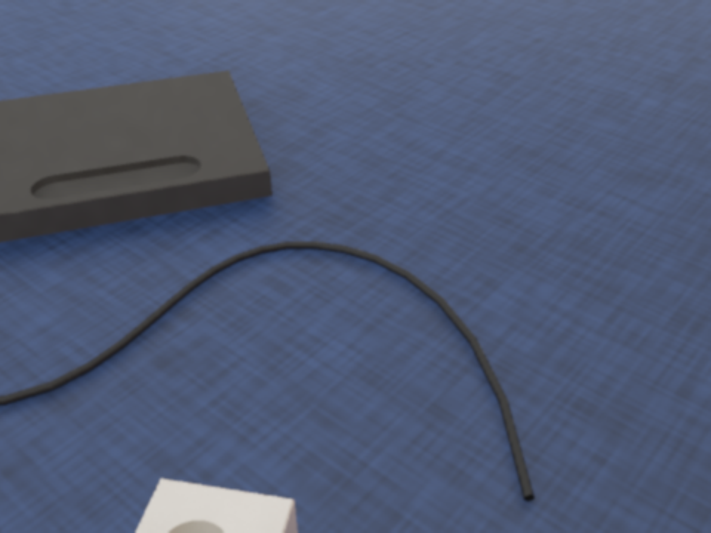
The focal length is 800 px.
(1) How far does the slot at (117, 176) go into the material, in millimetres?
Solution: 4
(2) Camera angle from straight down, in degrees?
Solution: 52
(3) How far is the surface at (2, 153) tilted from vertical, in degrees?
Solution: 90
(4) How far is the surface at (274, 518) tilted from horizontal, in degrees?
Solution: 0
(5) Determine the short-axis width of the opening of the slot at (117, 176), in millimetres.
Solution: 20
